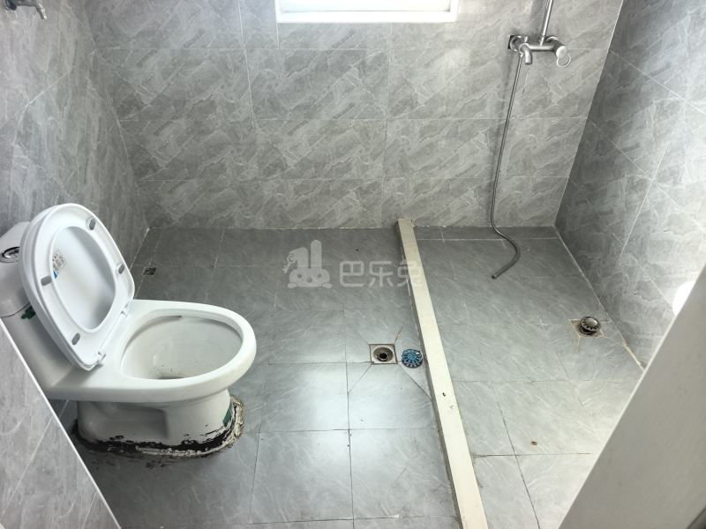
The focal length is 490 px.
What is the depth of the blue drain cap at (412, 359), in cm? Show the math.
Edges: (400, 358), (423, 358)
Real span ≈ 8.4 cm
Span in pixels = 423 - 400 = 23 px
Depth = focal length * real span / span in pixels = 490 * 8.4 / 23 = 179.0 cm
